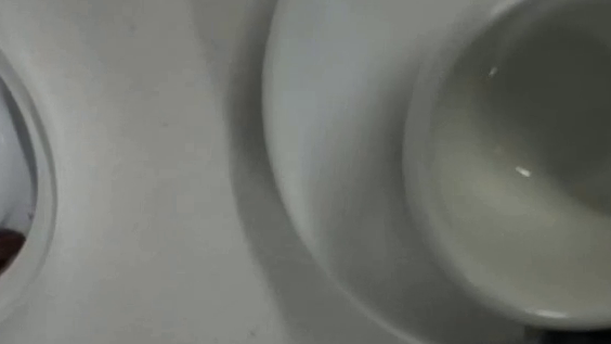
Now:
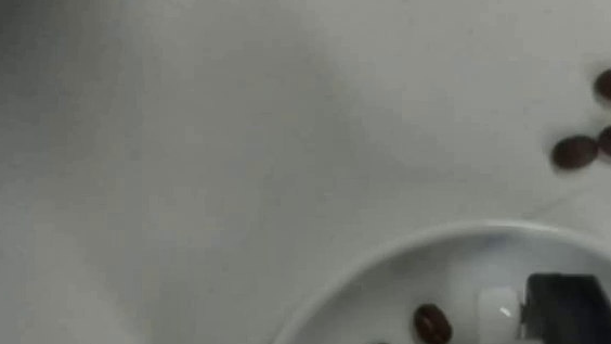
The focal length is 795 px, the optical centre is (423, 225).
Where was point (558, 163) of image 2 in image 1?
out of view
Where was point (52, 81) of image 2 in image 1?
out of view
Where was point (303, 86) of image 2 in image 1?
out of view
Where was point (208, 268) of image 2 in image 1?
out of view
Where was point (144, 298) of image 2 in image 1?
out of view
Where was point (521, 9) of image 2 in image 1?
out of view
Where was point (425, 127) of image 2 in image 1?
out of view
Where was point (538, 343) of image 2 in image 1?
on the gripper
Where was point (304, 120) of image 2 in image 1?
out of view
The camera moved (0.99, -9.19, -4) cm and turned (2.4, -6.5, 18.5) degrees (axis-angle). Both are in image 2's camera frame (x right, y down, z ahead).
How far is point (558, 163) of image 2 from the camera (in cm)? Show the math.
Same point in image 1: out of view, so can't triangulate
Estimated depth ~ 19.4 cm
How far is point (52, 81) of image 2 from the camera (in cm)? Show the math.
Same point in image 1: out of view, so can't triangulate
Estimated depth ~ 19.0 cm
